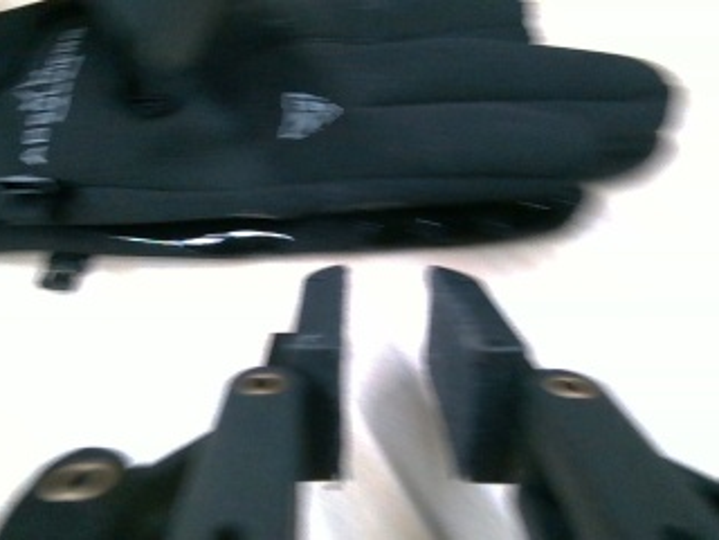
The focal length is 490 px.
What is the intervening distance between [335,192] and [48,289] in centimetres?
9.7

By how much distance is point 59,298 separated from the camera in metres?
0.146

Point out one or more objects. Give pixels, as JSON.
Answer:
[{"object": "glove", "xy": [313, 124]}]

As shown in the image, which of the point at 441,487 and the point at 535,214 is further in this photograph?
the point at 535,214

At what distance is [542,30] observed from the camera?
0.185 metres

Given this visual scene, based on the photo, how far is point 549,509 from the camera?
0.064 metres

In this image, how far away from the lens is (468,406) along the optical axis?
73 mm

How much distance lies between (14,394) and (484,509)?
128mm

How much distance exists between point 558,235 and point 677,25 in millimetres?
105

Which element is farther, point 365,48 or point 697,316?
point 365,48

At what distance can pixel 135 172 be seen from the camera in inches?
5.90

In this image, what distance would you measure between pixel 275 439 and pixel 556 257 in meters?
0.107

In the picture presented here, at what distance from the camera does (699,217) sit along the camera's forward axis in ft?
0.465

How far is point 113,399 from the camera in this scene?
12.9 cm

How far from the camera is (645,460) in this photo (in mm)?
55

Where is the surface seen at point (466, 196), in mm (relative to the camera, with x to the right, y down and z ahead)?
(28, -19, 130)

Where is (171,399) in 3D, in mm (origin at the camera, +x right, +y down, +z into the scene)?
(-47, 32, 121)

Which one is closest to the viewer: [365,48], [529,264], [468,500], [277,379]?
[277,379]
